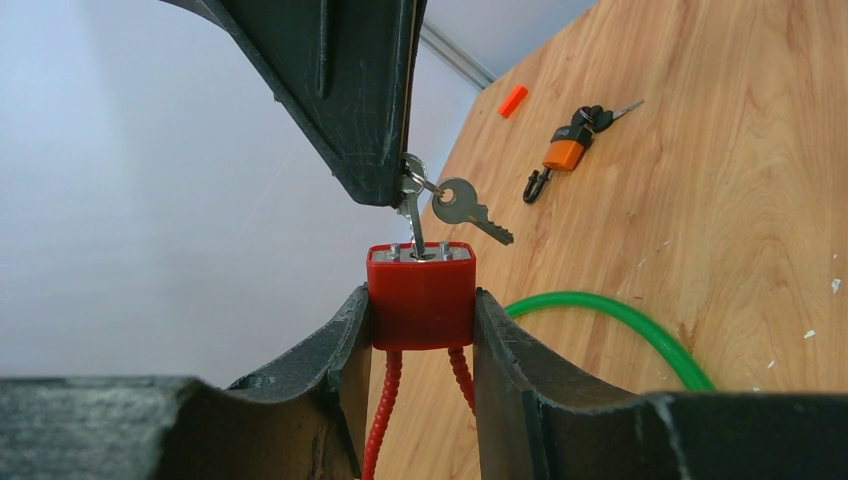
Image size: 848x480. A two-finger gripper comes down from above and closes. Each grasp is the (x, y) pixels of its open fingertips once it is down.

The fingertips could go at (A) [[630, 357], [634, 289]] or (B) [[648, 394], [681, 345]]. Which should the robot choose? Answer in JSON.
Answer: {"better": "A", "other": "off_balance"}

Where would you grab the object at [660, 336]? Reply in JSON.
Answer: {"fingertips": [[613, 337], [641, 295]]}

